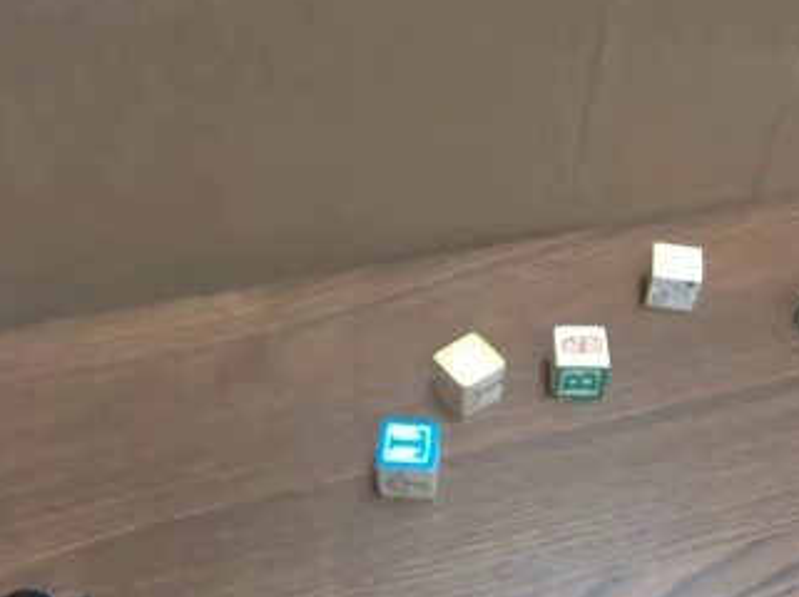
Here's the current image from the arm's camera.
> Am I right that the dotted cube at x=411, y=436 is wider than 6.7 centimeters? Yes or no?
no
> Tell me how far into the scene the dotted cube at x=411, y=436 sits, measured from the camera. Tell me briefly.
It's roughly 42.2 centimeters from the lens.
